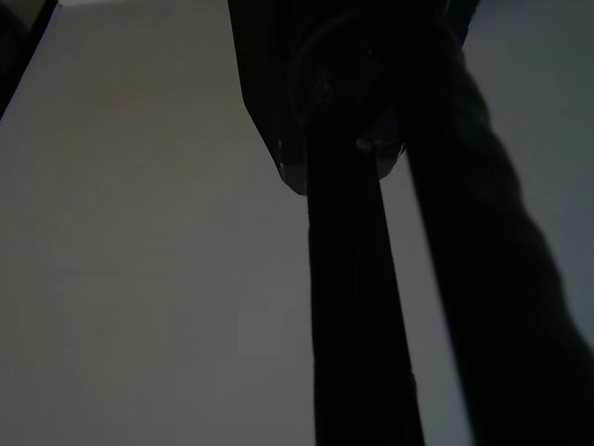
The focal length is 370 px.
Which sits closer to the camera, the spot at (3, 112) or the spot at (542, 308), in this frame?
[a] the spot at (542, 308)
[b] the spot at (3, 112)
a
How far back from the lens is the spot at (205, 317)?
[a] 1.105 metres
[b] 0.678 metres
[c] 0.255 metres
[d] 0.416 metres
d
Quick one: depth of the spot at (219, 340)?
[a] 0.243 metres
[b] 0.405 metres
b
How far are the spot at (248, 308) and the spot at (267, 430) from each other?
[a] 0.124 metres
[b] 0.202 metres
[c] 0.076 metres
a
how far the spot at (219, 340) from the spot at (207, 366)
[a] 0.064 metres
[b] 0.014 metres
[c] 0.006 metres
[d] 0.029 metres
d
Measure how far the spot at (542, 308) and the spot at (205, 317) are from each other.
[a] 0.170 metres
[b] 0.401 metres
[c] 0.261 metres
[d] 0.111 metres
b
